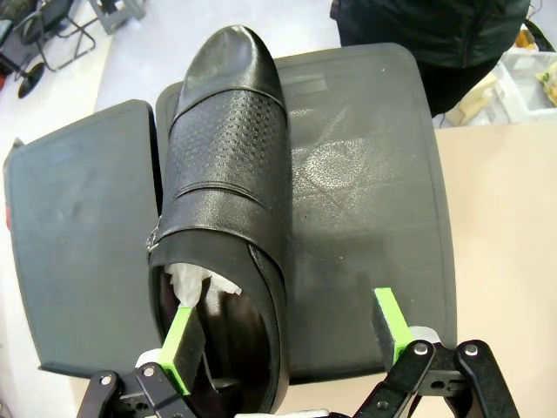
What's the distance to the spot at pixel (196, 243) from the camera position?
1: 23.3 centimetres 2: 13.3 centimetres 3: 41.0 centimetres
2
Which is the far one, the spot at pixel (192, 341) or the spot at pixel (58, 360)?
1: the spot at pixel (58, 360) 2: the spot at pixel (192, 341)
1
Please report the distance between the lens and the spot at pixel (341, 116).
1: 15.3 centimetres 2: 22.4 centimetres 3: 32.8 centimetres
2
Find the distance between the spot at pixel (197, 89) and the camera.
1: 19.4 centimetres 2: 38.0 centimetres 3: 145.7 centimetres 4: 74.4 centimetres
1
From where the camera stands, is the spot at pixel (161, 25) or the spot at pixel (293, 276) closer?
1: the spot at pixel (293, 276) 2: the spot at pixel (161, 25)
1
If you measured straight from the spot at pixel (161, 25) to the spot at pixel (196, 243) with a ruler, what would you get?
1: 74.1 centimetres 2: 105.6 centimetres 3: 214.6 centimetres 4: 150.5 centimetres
3
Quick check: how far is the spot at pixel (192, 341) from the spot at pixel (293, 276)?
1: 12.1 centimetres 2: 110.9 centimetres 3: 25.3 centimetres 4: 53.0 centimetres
1
